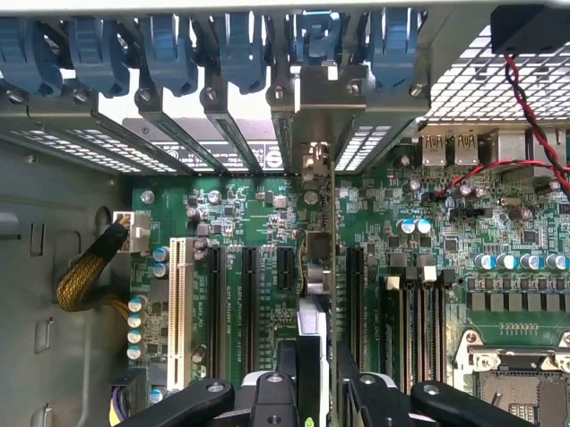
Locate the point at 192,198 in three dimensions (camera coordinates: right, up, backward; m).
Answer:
(-0.057, 0.009, -0.217)

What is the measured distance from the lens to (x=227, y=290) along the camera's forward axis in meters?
0.212

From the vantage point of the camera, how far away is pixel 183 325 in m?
0.200

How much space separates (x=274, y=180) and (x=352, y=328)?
9.9cm

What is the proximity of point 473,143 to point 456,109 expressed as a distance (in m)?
0.044

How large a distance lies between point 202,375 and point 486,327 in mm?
169

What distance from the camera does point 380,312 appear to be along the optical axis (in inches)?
8.11

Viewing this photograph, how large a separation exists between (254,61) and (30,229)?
0.122 m

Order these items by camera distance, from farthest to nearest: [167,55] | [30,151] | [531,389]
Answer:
1. [531,389]
2. [30,151]
3. [167,55]

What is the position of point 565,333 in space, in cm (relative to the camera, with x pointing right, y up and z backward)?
(16.2, -7.0, -20.1)

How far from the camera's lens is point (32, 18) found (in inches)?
3.65

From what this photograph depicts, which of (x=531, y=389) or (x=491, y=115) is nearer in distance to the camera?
(x=491, y=115)

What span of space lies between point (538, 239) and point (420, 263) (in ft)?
0.233

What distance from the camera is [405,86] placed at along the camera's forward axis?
10.4 centimetres

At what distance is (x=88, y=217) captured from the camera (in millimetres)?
187

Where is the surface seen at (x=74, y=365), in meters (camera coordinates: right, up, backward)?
(-0.105, -0.076, -0.173)

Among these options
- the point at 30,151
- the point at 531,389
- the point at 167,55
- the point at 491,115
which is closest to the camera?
the point at 167,55

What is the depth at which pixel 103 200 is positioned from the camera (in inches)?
7.90

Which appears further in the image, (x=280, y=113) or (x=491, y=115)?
(x=491, y=115)

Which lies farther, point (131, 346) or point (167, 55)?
point (131, 346)

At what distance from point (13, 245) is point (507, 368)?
255 mm

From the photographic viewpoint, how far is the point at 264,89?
10.5cm

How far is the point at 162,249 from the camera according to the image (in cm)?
21.0
